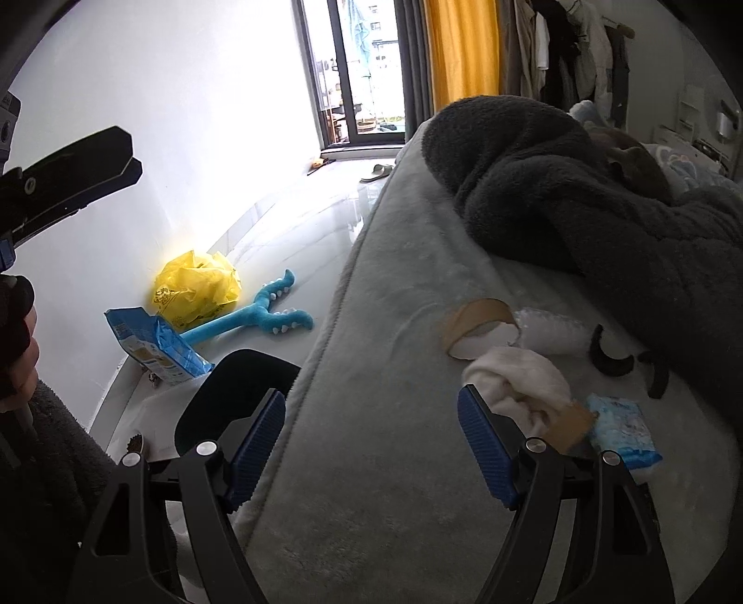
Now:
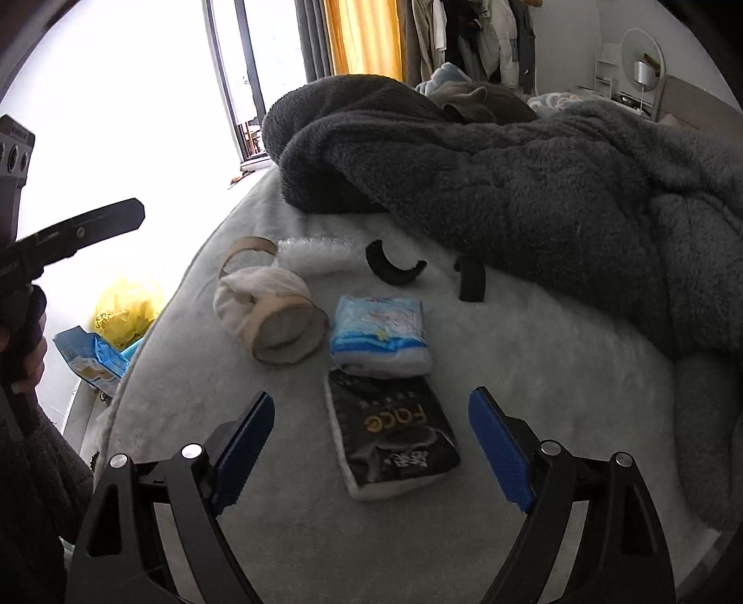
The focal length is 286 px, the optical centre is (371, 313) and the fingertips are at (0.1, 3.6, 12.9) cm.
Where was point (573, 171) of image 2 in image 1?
[729, 286]
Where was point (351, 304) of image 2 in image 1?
[604, 407]
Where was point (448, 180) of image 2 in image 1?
[656, 273]
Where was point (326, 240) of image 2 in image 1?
[565, 321]
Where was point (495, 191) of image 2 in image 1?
[684, 295]
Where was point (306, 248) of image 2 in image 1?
[551, 329]
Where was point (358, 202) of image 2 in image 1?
[545, 255]
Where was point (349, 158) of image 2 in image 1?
[580, 222]
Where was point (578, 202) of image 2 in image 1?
[733, 323]
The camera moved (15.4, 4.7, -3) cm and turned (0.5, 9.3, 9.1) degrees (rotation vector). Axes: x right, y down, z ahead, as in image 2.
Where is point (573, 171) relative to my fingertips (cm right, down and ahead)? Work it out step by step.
In image 1: (729, 286)
Lens distortion: too large to triangulate
Depth ≈ 18.9 cm
Right of the camera ≈ 18.6 cm
Down from the camera ≈ -13.0 cm
Offset = (right, down, depth) − fingertips = (18.6, -13.0, 18.9) − (0.1, 3.6, 12.9) = (18.5, -16.6, 6.0) cm
Between the fingers? no
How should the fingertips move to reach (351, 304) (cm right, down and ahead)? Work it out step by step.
In image 1: (604, 407)
Lens distortion: too large to triangulate
Depth ≈ 18.6 cm
Right of the camera = (x − centre x) × depth / focal length = (351 − 371) × 18.6 / 286 = -1.3 cm
Down from the camera = (y − centre y) × depth / focal length = (304 − 313) × 18.6 / 286 = -0.6 cm
Offset = (right, down, depth) − fingertips = (-1.3, -0.6, 18.6) − (0.1, 3.6, 12.9) = (-1.4, -4.2, 5.7) cm
Between the fingers? no
